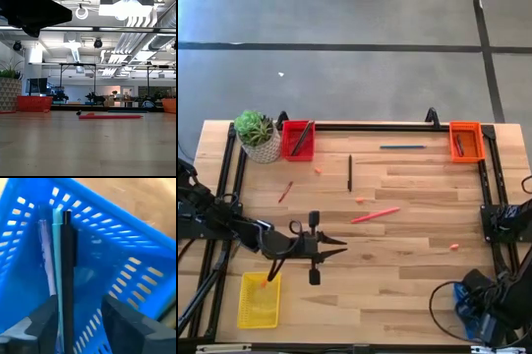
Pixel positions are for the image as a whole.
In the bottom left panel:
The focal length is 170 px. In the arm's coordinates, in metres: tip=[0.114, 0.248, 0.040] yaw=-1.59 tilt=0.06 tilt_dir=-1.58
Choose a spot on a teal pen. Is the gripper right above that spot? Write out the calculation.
Teal pen: at (58, 256)
Going straight down, the gripper lands at: (74, 273)
Offset right in the picture ≈ -0.015 m
Offset up in the picture ≈ 0.023 m
Picture right, in the arm's axes = (cos(yaw), sin(yaw)) = (cos(-1.59), sin(-1.59)) = (-0.019, -1.000)
Picture up, in the arm's axes = (-sin(yaw), cos(yaw)) = (1.000, -0.019)
Move = offset right · picture right + offset up · picture up = -0.015 · (-0.019, -1.000) + 0.023 · (1.000, -0.019) = (0.023, 0.015) m
Goal = tip + move = (0.114, 0.248) + (0.023, 0.015) = (0.137, 0.263) m
Distance to move = √(0.023² + 0.015²) = 0.027 m
Lined up (within 0.02 m)? 0.027 ≥ 0.02, so no
